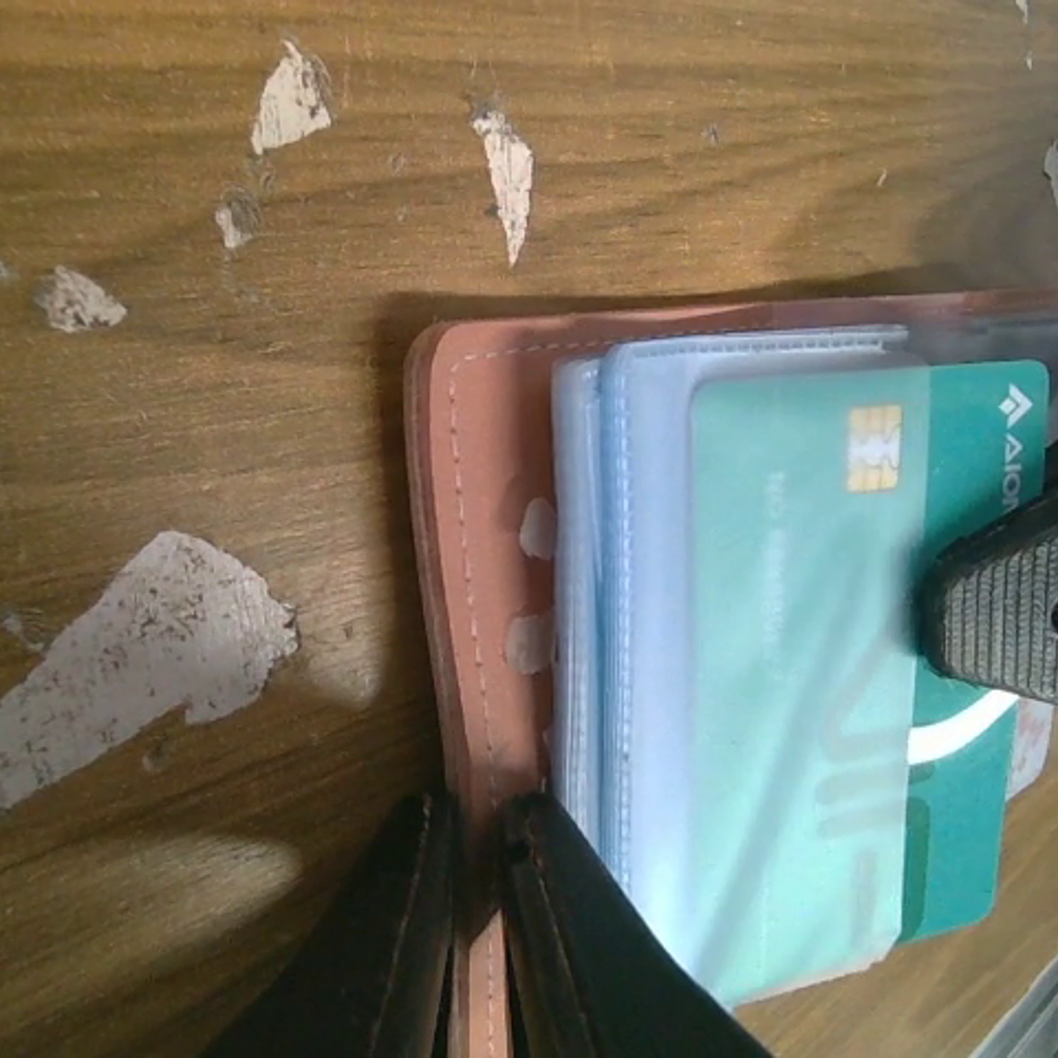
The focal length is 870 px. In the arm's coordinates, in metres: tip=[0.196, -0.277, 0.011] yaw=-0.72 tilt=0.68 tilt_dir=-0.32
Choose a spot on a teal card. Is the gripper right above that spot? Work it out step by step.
Teal card: pixel (988, 406)
Spot straight below the gripper: (467, 842)
Error right in the image ≈ 0.078 m
Error up in the image ≈ 0.046 m
Image right, in the arm's axes = (cos(yaw), sin(yaw)) = (cos(-0.72), sin(-0.72)) = (0.752, -0.659)
Image up, in the arm's axes = (-sin(yaw), cos(yaw)) = (0.659, 0.752)
Move = error right · image right + error up · image up = 0.078 · (0.752, -0.659) + 0.046 · (0.659, 0.752) = (0.089, -0.017) m
Target = tip + move = (0.196, -0.277) + (0.089, -0.017) = (0.285, -0.294) m
Length of the move = √(0.089² + (-0.017)²) = 0.091 m
Lined up (within 0.02 m)? 0.091 ≥ 0.02, so no
